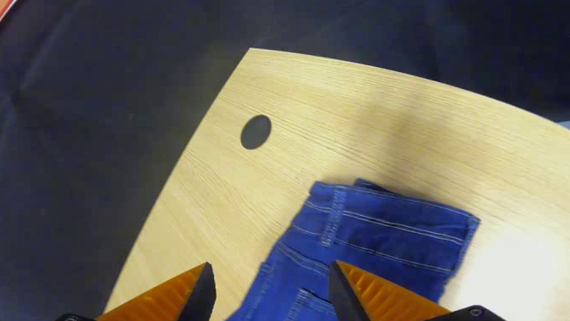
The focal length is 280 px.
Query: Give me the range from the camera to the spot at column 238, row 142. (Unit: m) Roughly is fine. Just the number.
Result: 0.39
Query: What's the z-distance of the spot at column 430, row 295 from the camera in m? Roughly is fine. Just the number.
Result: 0.17
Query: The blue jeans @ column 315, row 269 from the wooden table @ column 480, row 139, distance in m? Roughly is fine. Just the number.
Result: 0.21
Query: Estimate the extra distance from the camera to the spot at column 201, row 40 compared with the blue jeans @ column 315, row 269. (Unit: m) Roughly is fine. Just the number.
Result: 0.14
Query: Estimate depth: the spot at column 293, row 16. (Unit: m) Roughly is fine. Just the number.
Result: 0.46
